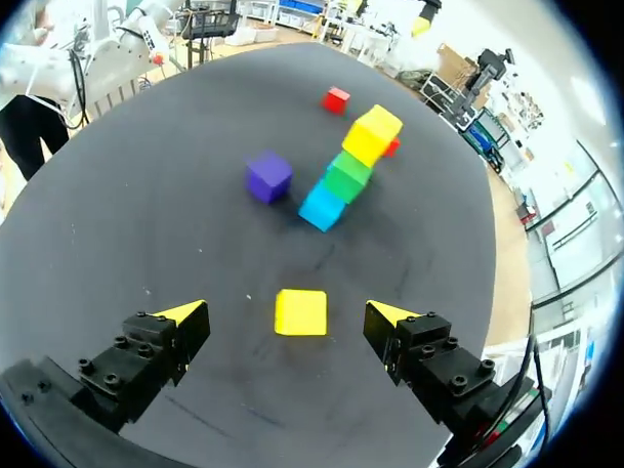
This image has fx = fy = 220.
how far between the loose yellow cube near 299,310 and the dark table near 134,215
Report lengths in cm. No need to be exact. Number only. 17
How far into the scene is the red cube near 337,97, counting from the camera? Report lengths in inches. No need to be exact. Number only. 11
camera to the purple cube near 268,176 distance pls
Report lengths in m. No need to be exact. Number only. 0.17
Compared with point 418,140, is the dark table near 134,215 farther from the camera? No.
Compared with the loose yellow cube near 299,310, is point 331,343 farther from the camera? Yes.
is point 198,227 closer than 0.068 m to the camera No.
